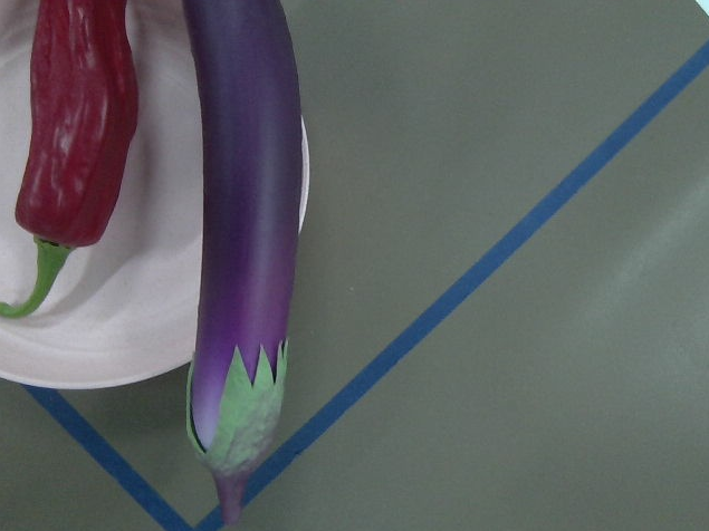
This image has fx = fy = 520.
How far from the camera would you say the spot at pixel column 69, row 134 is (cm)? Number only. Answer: 20.9
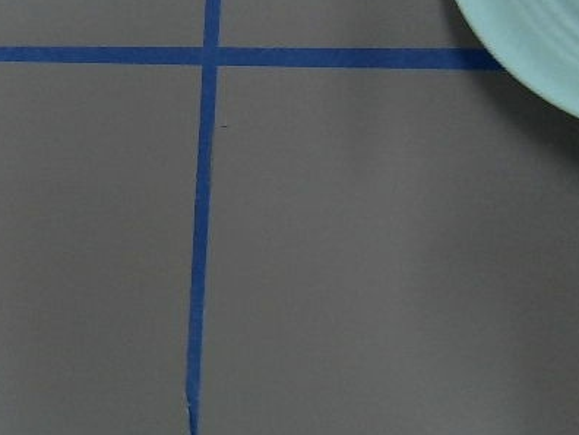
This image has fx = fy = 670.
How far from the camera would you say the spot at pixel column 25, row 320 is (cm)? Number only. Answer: 45.2
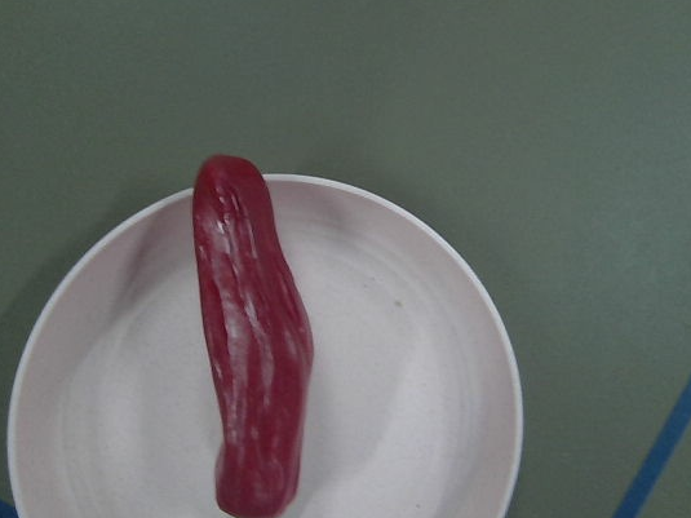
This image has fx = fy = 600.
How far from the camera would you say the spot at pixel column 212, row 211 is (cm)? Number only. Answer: 21.3
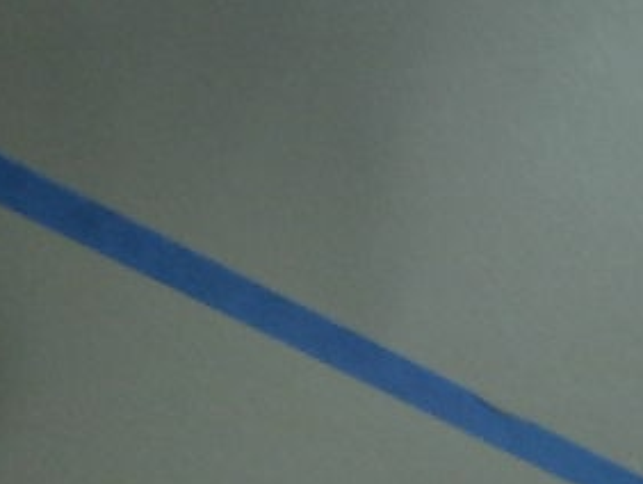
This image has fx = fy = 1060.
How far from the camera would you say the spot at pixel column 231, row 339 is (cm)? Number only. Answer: 25.3
